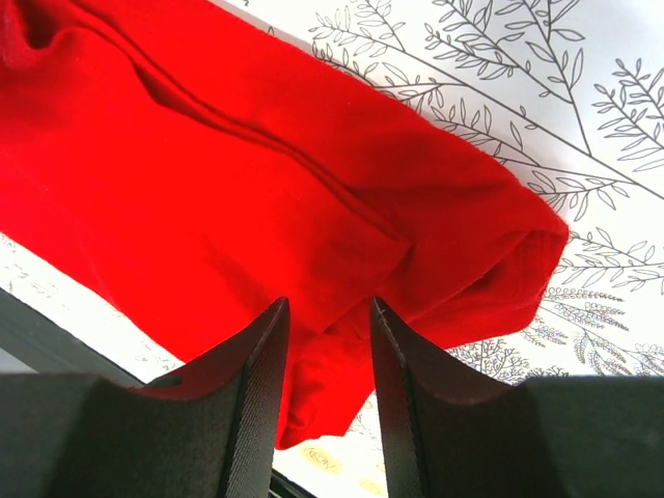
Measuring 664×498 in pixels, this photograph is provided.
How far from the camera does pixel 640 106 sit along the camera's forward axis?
10.7cm

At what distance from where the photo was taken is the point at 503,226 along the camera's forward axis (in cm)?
12.7

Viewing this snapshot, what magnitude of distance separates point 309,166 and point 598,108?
88 millimetres

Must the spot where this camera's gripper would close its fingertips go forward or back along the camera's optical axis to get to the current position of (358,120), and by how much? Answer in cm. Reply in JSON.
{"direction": "back", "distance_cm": 1.9}

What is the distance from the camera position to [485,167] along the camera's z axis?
12.4 centimetres

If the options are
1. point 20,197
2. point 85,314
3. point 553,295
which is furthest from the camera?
point 85,314

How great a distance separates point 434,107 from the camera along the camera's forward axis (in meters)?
0.127

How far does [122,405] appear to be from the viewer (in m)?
0.039

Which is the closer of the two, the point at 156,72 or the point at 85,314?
the point at 156,72

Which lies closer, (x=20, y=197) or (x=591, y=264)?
(x=591, y=264)

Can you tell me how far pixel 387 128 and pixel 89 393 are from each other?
114 millimetres

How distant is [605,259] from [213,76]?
14.5 centimetres

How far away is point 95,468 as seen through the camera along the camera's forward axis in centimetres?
3.6

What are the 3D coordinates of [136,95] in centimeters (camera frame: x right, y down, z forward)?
(-7.0, -5.6, 14.5)

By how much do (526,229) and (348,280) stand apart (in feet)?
0.220

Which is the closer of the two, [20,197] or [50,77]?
[50,77]

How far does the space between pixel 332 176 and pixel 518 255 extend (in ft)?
0.225

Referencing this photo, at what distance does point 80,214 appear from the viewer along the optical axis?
0.626 feet

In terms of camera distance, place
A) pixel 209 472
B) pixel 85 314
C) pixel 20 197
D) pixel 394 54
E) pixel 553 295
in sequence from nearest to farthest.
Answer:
pixel 209 472 < pixel 394 54 < pixel 553 295 < pixel 20 197 < pixel 85 314

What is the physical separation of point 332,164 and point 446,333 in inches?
3.13

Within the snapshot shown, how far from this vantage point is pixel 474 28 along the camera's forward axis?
0.363 feet

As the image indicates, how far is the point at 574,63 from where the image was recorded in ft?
0.350

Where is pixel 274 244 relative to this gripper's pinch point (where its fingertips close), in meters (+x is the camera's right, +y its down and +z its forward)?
(-0.022, -0.023, 0.017)

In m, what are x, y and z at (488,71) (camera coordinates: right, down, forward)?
(0.044, -0.052, 0.115)

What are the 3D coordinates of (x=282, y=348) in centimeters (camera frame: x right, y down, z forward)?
(-1.5, 2.9, 12.5)

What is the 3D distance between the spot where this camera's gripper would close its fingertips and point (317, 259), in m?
0.022

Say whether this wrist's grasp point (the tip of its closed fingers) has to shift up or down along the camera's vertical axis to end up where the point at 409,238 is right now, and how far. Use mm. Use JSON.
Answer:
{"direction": "up", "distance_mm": 25}
